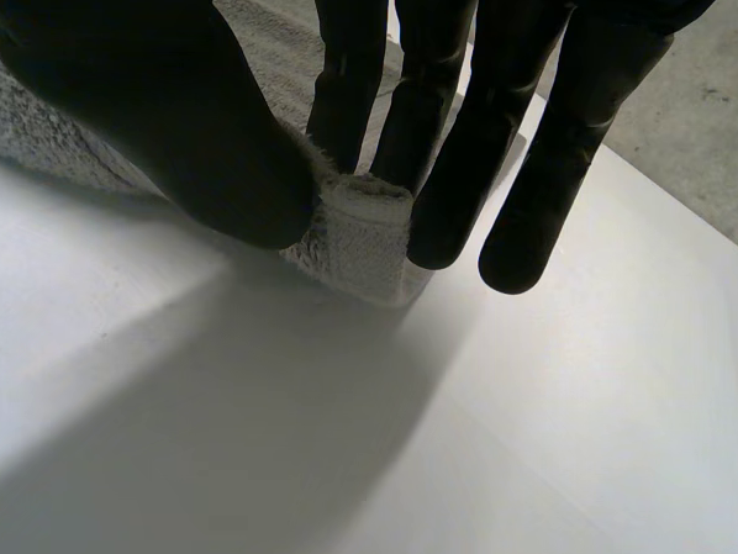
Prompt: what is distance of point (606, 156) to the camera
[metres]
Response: Around 0.570 m.

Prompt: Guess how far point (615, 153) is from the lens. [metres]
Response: It's 0.615 m away.

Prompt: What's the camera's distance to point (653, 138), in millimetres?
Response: Roughly 592 mm from the viewpoint.

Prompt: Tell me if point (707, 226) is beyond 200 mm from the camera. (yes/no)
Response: yes

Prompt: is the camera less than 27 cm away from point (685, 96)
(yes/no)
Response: no

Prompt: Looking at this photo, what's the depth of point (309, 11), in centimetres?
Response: It's roughly 35.7 cm from the lens.

